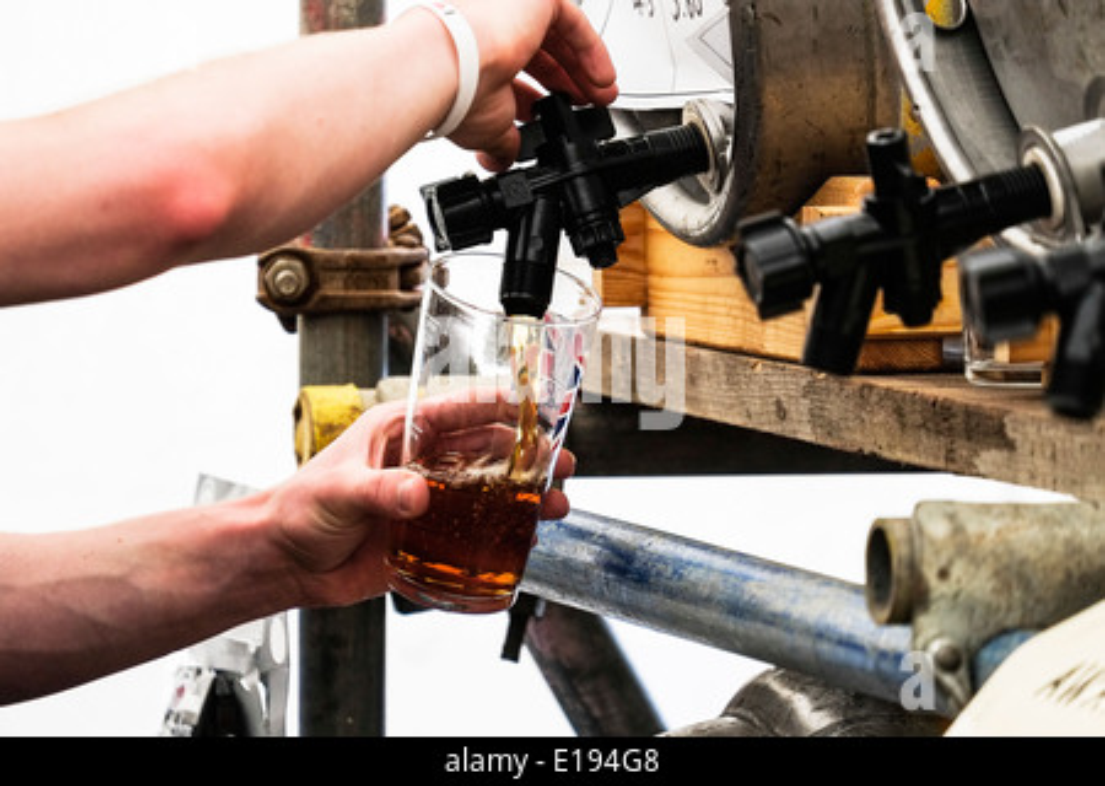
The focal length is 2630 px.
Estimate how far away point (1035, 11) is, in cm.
132.6
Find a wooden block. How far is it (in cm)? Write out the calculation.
Pixel: (627, 266)
Endpoints: (617, 305), (639, 202)
Span in pixels = √((639 − 617)² + (305 − 202)²) = 105 px
True span ≈ 7.0 cm
Depth = focal length × true span ÷ span in pixels = 2630 × 7.0 ÷ 105 = 175.3 cm
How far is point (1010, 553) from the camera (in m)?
1.13
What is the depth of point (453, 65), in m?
1.27
